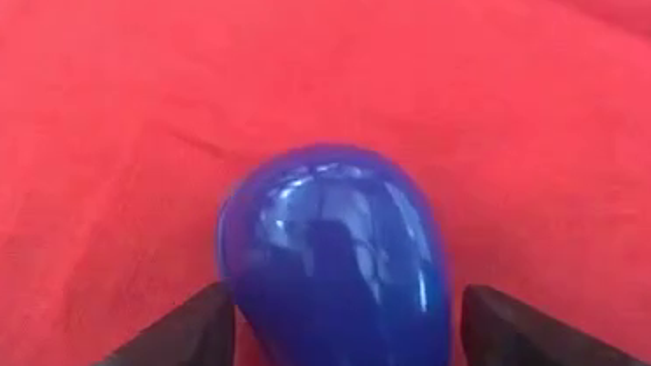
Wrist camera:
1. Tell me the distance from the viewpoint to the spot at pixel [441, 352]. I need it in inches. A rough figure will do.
Depth: 4 in.
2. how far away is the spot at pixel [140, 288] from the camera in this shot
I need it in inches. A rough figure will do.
Approximately 4 in.
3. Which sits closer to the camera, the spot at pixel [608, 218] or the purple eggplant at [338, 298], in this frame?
The purple eggplant at [338, 298].
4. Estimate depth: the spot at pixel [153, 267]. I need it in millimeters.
It's about 114 mm away.
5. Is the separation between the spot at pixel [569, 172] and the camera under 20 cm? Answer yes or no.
Yes.
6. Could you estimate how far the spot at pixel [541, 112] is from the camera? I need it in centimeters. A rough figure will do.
About 13 cm from the camera.
